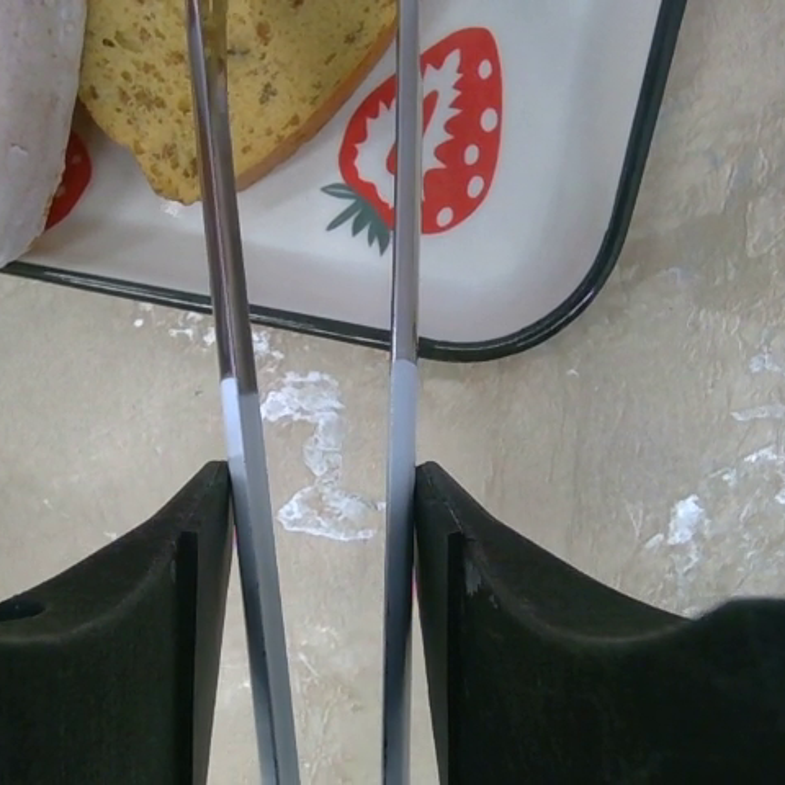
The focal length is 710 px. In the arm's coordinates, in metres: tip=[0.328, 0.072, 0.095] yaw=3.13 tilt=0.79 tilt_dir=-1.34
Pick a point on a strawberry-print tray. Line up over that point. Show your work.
Strawberry-print tray: at (542, 69)
Going straight down, the gripper lands at: (388, 418)
Offset right in the image ≈ 0.044 m
Offset up in the image ≈ 0.102 m
Image right, in the arm's axes = (cos(yaw), sin(yaw)) = (cos(3.13), sin(3.13)) = (-1.000, 0.012)
Image up, in the arm's axes = (-sin(yaw), cos(yaw)) = (-0.012, -1.000)
Move = offset right × image right + offset up × image up = 0.044 × (-1.000, 0.012) + 0.102 × (-0.012, -1.000) = (-0.045, -0.101) m
Goal = tip + move = (0.328, 0.072) + (-0.045, -0.101) = (0.283, -0.029) m
Length of the move = √((-0.045)² + (-0.101)²) = 0.111 m
Lined up already (within 0.02 m)? 0.111 ≥ 0.02, so no
